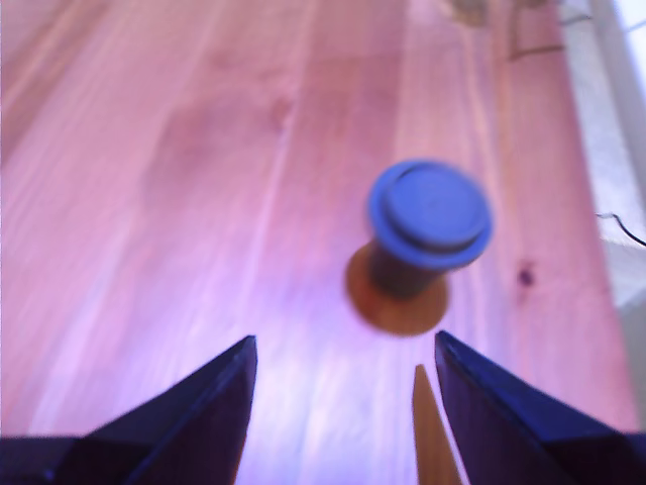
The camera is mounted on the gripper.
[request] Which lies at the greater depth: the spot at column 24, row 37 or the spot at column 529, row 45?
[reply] The spot at column 529, row 45
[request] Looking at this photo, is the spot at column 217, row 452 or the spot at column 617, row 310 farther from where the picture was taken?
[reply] The spot at column 617, row 310
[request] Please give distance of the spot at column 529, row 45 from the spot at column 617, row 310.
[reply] 147 millimetres
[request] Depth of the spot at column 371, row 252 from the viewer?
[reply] 153 millimetres
